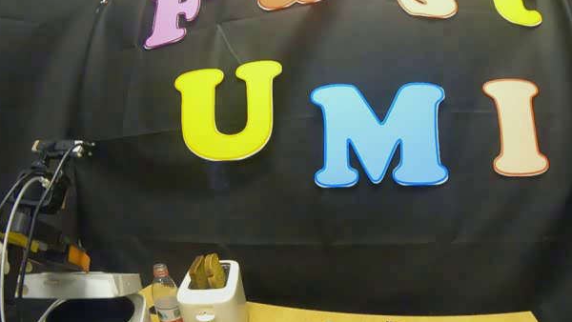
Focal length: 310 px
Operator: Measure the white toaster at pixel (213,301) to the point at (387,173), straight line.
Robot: 52.8 centimeters
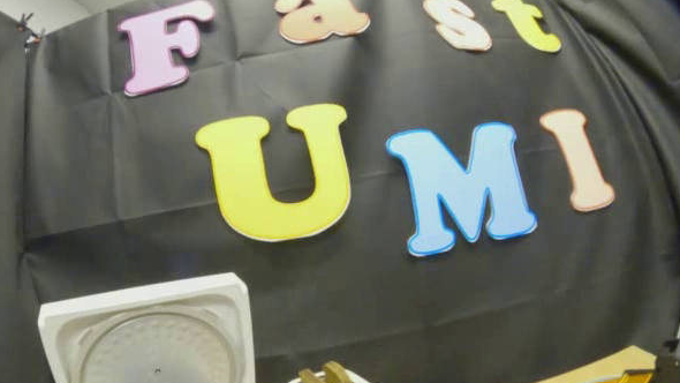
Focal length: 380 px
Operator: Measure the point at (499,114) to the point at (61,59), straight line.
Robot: 133.3 centimeters
